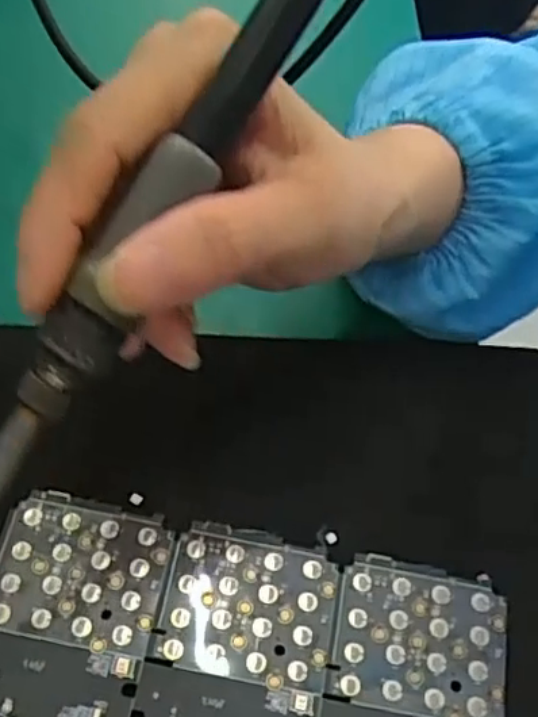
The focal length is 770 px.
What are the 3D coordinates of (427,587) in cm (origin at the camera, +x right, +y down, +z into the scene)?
(5.2, 7.6, 25.1)

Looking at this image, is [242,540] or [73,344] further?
[242,540]

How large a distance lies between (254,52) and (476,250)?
0.127m

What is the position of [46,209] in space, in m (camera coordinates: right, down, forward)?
(-0.052, -0.034, 0.182)

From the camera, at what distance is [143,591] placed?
9.53 inches

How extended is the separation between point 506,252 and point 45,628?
0.659 ft

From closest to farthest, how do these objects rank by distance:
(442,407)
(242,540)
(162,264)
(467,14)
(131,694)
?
(162,264)
(131,694)
(242,540)
(442,407)
(467,14)

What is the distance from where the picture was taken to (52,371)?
18.6 centimetres

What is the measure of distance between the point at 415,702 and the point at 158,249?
157mm

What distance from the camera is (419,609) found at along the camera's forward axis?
24.7 cm

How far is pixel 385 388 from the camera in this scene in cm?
29.1

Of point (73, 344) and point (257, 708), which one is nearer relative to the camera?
point (73, 344)

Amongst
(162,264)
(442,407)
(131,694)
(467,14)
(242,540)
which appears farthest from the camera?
(467,14)

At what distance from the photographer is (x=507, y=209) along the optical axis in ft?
0.917

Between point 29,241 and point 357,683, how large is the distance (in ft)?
0.527

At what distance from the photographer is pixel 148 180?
188 millimetres

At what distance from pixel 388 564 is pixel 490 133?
15.1 cm

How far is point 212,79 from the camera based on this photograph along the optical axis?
0.619 ft

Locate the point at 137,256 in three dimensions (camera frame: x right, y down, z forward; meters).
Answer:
(-0.030, -0.022, 0.175)

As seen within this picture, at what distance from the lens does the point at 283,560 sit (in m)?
0.252

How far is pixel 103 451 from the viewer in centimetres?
26.9

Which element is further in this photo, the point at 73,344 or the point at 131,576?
the point at 131,576

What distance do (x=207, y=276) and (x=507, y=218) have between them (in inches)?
5.66
